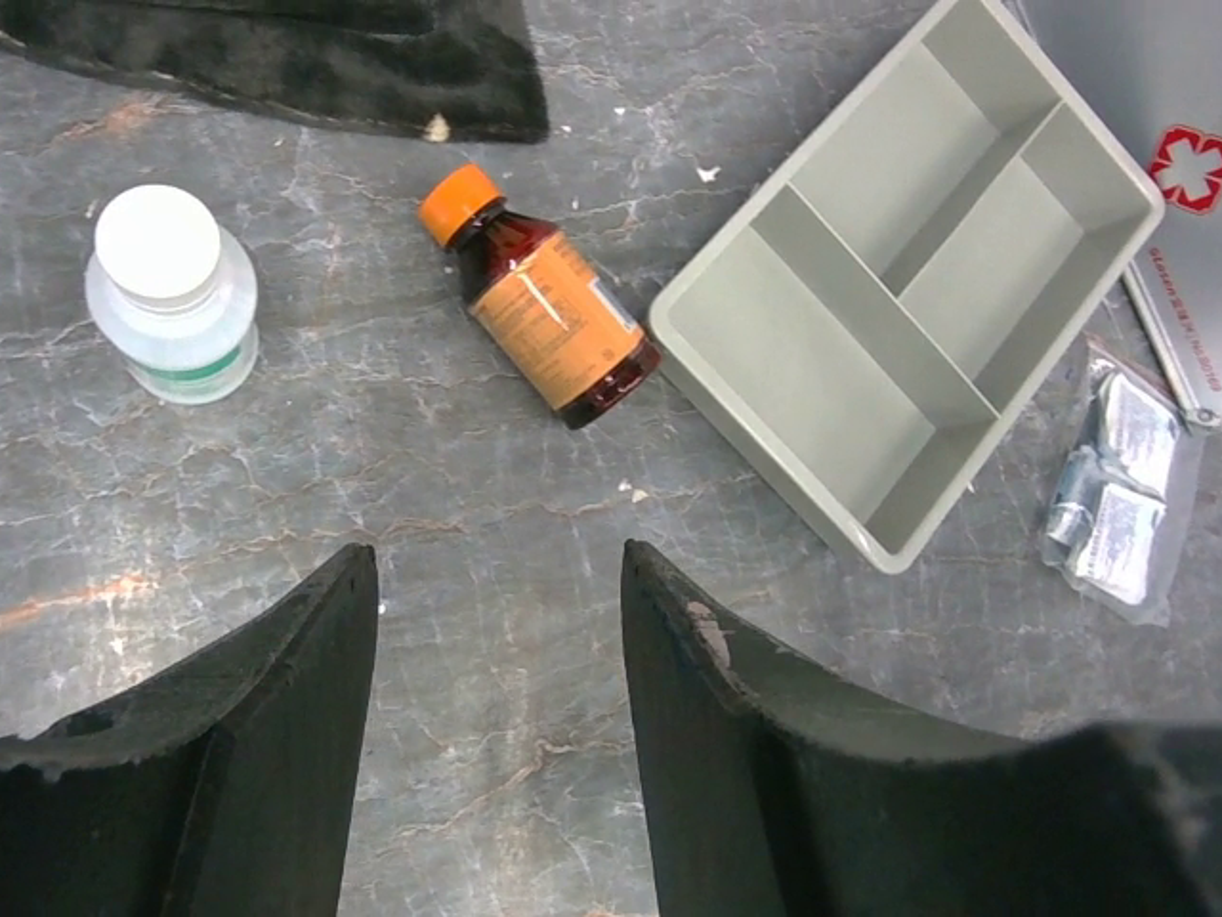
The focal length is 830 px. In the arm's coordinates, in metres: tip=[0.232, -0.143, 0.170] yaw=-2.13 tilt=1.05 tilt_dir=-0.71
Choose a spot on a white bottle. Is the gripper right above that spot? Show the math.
White bottle: at (170, 285)
Where the gripper would land: (386, 576)
Error right in the picture ≈ -0.065 m
Error up in the picture ≈ 0.069 m
Picture right, in the arm's axes = (cos(yaw), sin(yaw)) = (cos(-2.13), sin(-2.13)) = (-0.531, -0.848)
Picture up, in the arm's axes = (-sin(yaw), cos(yaw)) = (0.848, -0.531)
Move = error right × picture right + error up × picture up = -0.065 × (-0.531, -0.848) + 0.069 × (0.848, -0.531) = (0.093, 0.018) m
Goal = tip + move = (0.232, -0.143) + (0.093, 0.018) = (0.325, -0.125) m
Length of the move = √(0.093² + 0.018²) = 0.095 m
Lined up (within 0.02 m)? 0.095 ≥ 0.02, so no
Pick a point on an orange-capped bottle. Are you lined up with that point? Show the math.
Orange-capped bottle: at (575, 342)
Where the gripper would land: (386, 576)
Error right in the picture ≈ 0.059 m
Error up in the picture ≈ 0.079 m
Picture right, in the arm's axes = (cos(yaw), sin(yaw)) = (cos(-2.13), sin(-2.13)) = (-0.531, -0.848)
Picture up, in the arm's axes = (-sin(yaw), cos(yaw)) = (0.848, -0.531)
Move = error right × picture right + error up × picture up = 0.059 × (-0.531, -0.848) + 0.079 × (0.848, -0.531) = (0.036, -0.092) m
Goal = tip + move = (0.232, -0.143) + (0.036, -0.092) = (0.268, -0.235) m
Length of the move = √(0.036² + (-0.092)²) = 0.099 m
Lined up (within 0.02 m)? 0.099 ≥ 0.02, so no
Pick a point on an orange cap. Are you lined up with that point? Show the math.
Orange cap: at (468, 190)
Where the gripper would land: (386, 576)
Error right in the picture ≈ 0.022 m
Error up in the picture ≈ 0.133 m
Picture right, in the arm's axes = (cos(yaw), sin(yaw)) = (cos(-2.13), sin(-2.13)) = (-0.531, -0.848)
Picture up, in the arm's axes = (-sin(yaw), cos(yaw)) = (0.848, -0.531)
Move = error right × picture right + error up × picture up = 0.022 × (-0.531, -0.848) + 0.133 × (0.848, -0.531) = (0.101, -0.089) m
Goal = tip + move = (0.232, -0.143) + (0.101, -0.089) = (0.333, -0.232) m
Length of the move = √(0.101² + (-0.089)²) = 0.135 m
Lined up (within 0.02 m)? 0.135 ≥ 0.02, so no
